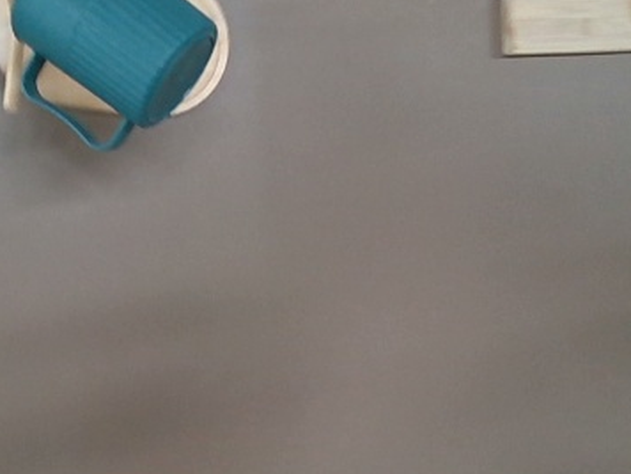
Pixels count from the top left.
- pixel of the cup: <112, 16>
- range to pixel <39, 297>: 623 millimeters
